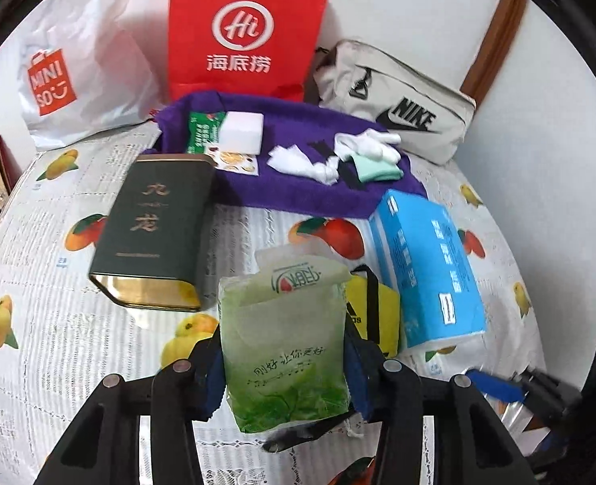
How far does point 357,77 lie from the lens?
1.164 ft

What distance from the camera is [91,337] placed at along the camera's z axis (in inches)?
5.44

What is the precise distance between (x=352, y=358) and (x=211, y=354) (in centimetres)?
5.4

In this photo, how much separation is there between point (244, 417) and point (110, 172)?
31.3 centimetres

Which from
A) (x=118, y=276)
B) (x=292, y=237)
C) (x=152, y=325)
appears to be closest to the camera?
(x=118, y=276)

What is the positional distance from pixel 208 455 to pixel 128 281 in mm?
135

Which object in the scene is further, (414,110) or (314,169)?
(414,110)

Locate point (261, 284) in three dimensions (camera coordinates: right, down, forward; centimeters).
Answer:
(-1.2, 1.4, 8.2)

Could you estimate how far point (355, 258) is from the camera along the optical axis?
0.823 ft

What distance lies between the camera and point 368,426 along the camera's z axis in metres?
0.154

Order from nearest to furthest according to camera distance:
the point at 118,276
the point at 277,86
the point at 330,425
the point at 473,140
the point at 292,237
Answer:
the point at 118,276
the point at 330,425
the point at 292,237
the point at 277,86
the point at 473,140

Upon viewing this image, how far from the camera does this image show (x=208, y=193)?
183 millimetres

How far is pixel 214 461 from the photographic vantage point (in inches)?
4.53

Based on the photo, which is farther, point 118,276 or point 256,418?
point 118,276

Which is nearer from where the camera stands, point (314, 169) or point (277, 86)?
point (314, 169)

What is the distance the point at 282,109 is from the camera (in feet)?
1.176

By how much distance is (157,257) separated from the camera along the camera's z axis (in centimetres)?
13.3

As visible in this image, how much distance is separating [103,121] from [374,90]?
43.8 centimetres

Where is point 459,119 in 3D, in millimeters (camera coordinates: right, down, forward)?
(337, -261, 386)

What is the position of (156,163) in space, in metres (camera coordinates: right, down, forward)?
(-0.119, -0.069, 0.177)

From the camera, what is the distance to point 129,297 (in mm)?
150

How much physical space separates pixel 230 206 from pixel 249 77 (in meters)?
0.235

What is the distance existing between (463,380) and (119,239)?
19.7cm
